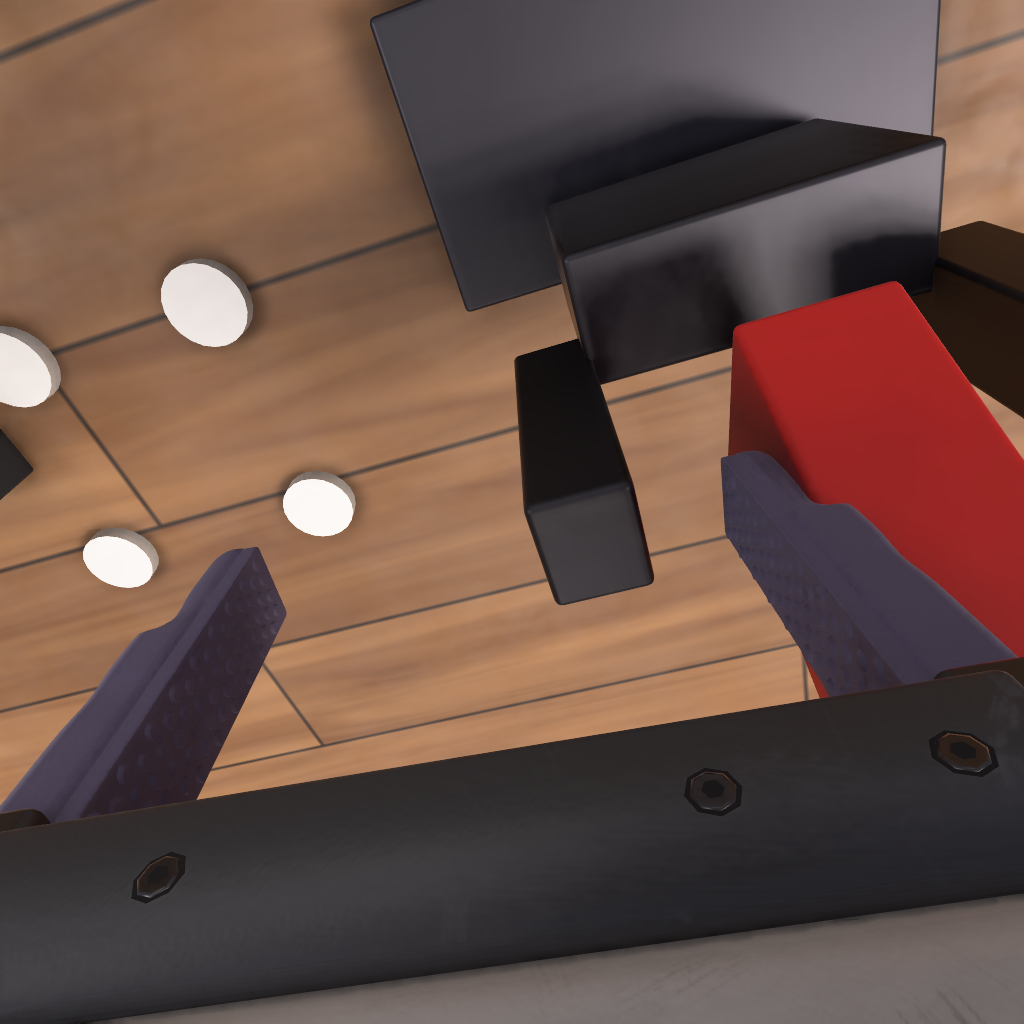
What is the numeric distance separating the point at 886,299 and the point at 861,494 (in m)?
0.05

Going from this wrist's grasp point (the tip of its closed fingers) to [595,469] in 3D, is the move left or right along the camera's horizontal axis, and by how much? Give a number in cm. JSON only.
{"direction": "right", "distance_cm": 2.3}

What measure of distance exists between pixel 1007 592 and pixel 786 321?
6.9cm

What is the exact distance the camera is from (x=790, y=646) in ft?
1.37

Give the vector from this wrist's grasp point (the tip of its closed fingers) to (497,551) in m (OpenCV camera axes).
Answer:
(-0.004, 0.016, 0.218)

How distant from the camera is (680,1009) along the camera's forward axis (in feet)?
0.14

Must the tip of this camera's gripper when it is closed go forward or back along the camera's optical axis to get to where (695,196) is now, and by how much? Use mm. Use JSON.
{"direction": "forward", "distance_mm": 35}

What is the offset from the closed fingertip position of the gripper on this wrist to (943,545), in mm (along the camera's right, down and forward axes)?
(77, -1, -42)

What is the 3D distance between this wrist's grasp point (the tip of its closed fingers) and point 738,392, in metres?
0.07

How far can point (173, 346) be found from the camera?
0.986 ft

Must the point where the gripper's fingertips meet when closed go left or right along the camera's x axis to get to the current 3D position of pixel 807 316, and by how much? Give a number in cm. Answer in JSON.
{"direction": "right", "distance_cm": 6.8}

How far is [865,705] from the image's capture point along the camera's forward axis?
61 mm

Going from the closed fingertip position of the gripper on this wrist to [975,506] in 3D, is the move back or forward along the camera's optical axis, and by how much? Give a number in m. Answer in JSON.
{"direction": "back", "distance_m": 0.040}

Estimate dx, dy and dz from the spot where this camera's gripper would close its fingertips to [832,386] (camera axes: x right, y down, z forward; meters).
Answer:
(0.069, -0.031, -0.021)

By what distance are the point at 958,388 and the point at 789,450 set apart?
3.3 centimetres

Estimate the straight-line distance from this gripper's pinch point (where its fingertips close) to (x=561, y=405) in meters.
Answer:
0.04

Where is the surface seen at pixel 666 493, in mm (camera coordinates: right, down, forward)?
(83, -10, 351)

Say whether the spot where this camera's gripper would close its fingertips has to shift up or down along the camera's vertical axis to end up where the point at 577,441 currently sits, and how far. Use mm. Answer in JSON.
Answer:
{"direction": "up", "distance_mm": 23}

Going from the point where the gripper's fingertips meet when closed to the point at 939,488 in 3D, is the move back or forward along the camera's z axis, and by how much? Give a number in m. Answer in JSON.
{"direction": "back", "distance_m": 0.037}

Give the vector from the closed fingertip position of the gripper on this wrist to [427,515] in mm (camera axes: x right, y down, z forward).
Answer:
(-41, -4, 203)
